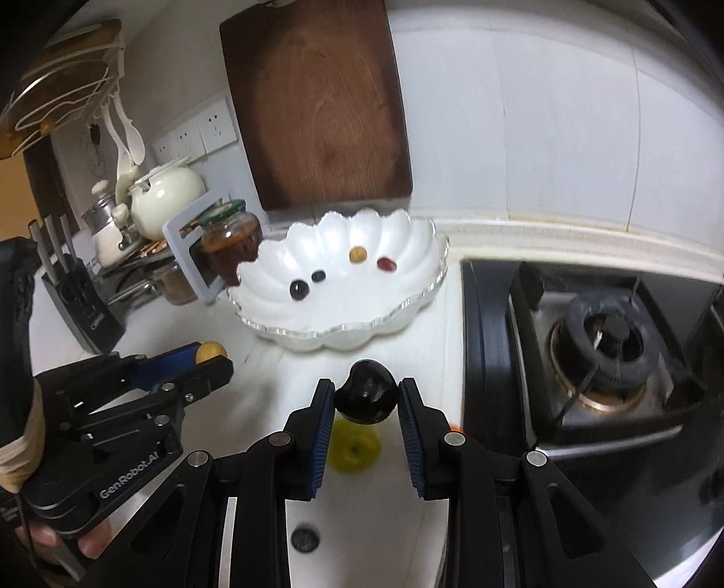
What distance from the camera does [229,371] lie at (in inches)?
5.92

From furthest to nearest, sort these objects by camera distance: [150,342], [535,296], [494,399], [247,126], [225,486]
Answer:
[150,342], [247,126], [535,296], [494,399], [225,486]

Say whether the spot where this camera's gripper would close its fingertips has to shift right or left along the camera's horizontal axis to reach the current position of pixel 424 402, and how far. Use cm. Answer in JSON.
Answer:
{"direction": "right", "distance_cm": 5.3}

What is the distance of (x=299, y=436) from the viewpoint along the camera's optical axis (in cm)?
8.0

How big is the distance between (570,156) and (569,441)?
0.396 m

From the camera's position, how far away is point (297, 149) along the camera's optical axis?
373 mm

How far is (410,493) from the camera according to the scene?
0.598 ft

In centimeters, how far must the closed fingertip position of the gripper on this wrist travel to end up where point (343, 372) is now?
16.4

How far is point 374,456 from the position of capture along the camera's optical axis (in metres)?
0.188

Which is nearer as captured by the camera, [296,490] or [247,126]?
[296,490]

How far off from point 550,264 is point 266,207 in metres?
0.484

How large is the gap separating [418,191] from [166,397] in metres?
0.425

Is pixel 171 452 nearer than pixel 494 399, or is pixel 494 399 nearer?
pixel 171 452

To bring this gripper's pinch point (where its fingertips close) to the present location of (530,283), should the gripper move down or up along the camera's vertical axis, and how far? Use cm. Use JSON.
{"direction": "up", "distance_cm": 6.7}

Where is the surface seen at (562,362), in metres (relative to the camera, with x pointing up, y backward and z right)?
(-0.051, -0.220, 0.192)

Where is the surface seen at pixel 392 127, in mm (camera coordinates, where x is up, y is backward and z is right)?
(251, -320, 37)

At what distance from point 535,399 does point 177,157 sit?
713 mm

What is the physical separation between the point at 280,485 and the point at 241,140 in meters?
0.529

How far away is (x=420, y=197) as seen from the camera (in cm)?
41.7

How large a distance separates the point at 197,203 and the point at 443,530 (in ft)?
1.779

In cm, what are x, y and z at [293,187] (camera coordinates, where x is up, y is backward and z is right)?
(20.4, -42.0, -11.9)

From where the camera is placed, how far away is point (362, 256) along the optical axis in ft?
1.390

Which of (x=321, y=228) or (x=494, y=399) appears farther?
(x=321, y=228)

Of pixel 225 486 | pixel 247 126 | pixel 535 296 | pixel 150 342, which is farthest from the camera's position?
pixel 150 342

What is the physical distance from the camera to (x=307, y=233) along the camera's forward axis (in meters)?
0.442

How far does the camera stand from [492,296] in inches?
12.93

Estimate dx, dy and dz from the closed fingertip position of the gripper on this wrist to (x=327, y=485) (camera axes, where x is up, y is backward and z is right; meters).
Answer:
(-0.108, -0.069, -0.033)
